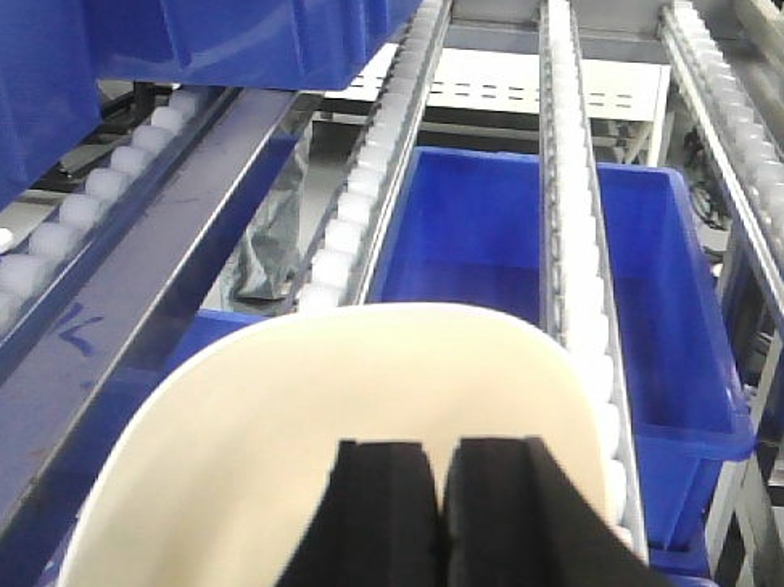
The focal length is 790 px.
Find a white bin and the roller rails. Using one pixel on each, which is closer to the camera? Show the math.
White bin: at (245, 515), depth ~ 22.8 cm
Roller rails: at (569, 160), depth ~ 57.7 cm
Comparison: 22.8 < 57.7
Closer to the camera: white bin
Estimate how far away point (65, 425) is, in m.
0.32
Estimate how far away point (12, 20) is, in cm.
45.7
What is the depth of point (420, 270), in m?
1.25
